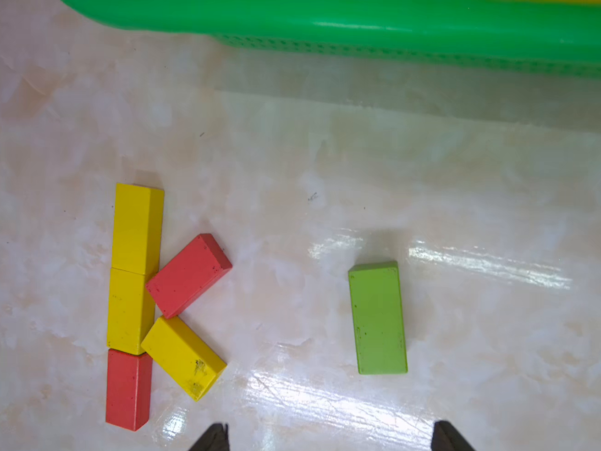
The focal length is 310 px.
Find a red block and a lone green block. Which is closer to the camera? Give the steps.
Red block: at (127, 388), depth: about 24.8 cm
Lone green block: at (378, 319), depth: about 18.7 cm
Comparison: 18.7 < 24.8
Closer: lone green block
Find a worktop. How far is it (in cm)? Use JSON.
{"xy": [550, 334], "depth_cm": 19.8}
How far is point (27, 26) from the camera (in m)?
0.251
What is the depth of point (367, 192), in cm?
21.1
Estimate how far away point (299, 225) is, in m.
0.222
